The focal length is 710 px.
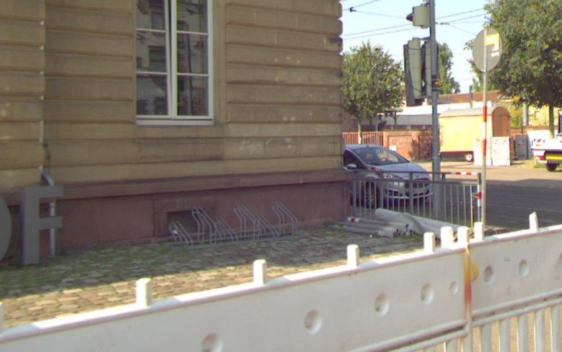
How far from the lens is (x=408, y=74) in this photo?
13.8 metres

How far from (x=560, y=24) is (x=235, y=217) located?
23.9m

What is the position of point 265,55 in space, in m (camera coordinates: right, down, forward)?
(-0.24, -1.87, 11.52)

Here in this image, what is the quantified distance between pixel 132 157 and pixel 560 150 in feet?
77.4

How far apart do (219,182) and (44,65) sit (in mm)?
3057

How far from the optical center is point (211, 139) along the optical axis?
36.2ft

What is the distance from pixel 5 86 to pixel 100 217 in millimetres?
2143

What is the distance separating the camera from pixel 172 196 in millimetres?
10672

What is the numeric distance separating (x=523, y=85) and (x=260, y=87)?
23176 mm

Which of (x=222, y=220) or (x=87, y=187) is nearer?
(x=87, y=187)

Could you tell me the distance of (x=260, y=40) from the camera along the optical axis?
11.5 metres

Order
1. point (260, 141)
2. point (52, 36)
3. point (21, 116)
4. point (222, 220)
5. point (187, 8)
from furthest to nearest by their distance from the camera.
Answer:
point (187, 8), point (260, 141), point (222, 220), point (52, 36), point (21, 116)

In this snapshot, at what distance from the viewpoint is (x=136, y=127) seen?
34.1ft

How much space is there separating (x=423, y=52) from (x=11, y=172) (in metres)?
8.07

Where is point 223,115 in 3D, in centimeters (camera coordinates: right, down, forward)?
(-87, -92, 1123)

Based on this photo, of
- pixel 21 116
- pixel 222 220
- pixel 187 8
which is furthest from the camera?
pixel 187 8

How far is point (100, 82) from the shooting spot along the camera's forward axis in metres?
10.0

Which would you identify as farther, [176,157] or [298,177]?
[298,177]

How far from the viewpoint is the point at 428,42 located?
13.7 m

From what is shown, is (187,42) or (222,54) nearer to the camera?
(222,54)

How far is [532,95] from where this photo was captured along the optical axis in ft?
103

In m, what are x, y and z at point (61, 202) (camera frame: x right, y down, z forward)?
(-2.84, 0.31, 9.82)

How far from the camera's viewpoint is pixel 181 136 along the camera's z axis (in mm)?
10777
